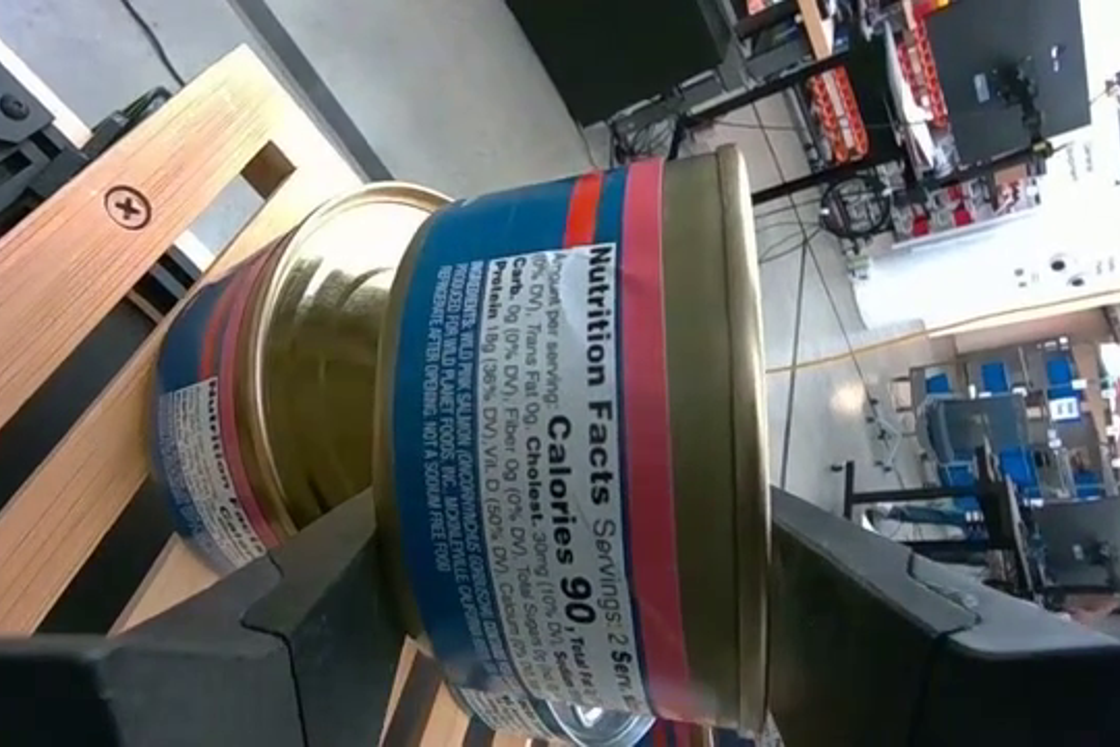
### Width of the can at column 571, row 401 please. No need to be exact. Reply in plain English.
Measured across, the can at column 571, row 401 comes to 5 cm.

### Need depth of the can at column 571, row 401 from the camera. No need to be exact. Reply in plain English.
Along the camera's viewing axis, the can at column 571, row 401 is 8 cm out.

### What length does the can at column 571, row 401 have? No need to be exact. Reply in plain English.
The maximum extent of the can at column 571, row 401 is roughly 7 cm.

